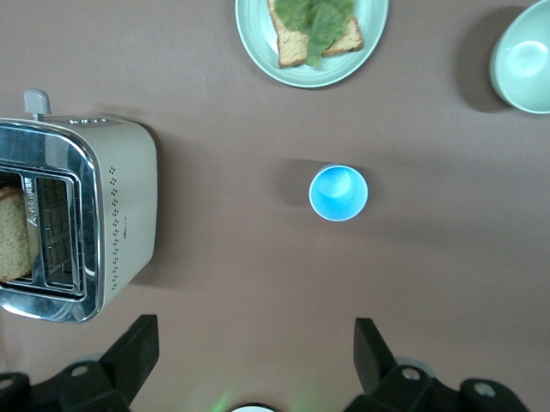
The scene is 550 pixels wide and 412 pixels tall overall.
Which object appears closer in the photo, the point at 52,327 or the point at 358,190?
the point at 358,190

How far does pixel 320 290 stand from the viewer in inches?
22.93

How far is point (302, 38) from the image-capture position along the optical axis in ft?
1.463

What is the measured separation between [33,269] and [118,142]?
0.188 m

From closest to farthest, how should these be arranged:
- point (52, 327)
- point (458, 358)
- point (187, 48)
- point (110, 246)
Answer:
point (110, 246)
point (187, 48)
point (458, 358)
point (52, 327)

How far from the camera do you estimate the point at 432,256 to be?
0.549 metres

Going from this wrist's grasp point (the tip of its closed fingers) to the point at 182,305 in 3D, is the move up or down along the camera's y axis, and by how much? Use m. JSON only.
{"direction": "down", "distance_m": 0.113}

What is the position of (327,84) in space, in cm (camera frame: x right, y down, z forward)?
(7.3, -18.2, 48.3)

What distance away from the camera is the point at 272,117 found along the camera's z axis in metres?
0.503

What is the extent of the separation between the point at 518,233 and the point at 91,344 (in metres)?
0.798

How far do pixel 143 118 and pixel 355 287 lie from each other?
445mm

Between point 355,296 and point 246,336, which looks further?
point 246,336

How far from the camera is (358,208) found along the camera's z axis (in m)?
0.455

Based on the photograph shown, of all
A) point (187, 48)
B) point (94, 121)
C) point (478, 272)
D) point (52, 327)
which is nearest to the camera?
point (94, 121)

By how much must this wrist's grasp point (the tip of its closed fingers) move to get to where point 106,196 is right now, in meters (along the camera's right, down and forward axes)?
(-0.188, -0.077, 0.218)

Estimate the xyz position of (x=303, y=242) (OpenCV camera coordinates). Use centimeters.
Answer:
(4.4, 5.5, 55.8)

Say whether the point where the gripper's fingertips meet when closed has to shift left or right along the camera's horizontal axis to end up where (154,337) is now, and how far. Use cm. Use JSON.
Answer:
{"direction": "left", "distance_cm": 4.5}

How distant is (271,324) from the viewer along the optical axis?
61.0 cm

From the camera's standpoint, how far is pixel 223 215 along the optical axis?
0.554 m

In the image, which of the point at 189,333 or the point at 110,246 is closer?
the point at 110,246

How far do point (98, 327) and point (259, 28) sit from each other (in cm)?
60.5

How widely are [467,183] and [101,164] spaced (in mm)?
509

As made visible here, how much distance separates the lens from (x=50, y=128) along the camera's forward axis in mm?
351

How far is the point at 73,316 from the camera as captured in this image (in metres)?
0.418

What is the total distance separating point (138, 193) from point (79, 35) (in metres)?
0.256

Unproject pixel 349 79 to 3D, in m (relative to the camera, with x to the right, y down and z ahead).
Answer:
(0.103, -0.188, 0.479)

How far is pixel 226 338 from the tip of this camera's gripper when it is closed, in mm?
503
